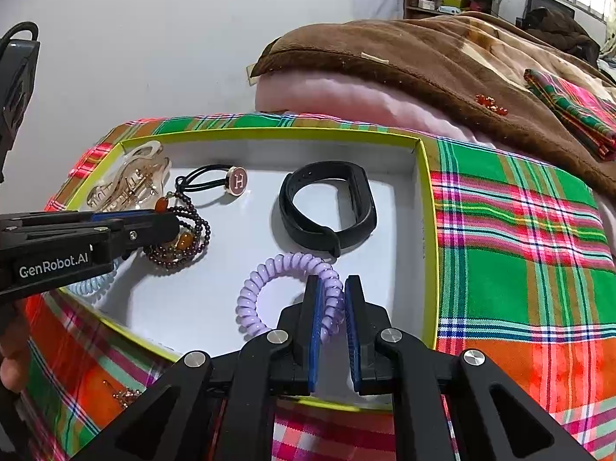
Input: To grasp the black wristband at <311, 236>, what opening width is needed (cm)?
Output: 5.1 cm
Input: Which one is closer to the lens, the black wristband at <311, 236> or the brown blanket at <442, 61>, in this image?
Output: the black wristband
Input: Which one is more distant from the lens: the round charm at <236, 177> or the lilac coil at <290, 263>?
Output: the round charm
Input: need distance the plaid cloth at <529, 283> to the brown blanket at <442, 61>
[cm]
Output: 36.7 cm
